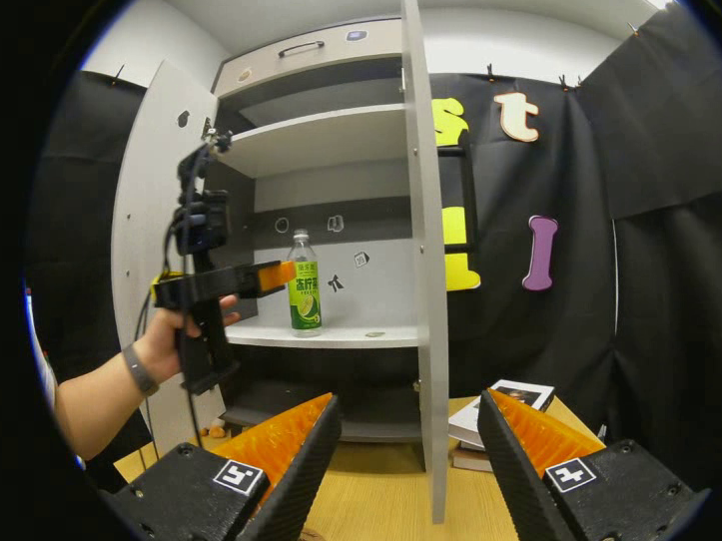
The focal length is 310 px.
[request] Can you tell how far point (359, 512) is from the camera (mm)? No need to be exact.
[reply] approx. 338 millimetres
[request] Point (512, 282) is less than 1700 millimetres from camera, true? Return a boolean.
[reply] true
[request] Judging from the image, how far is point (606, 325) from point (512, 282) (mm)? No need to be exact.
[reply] approx. 504 millimetres
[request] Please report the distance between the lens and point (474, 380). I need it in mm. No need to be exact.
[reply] approx. 980 millimetres
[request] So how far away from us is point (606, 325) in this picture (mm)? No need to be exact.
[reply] approx. 894 millimetres
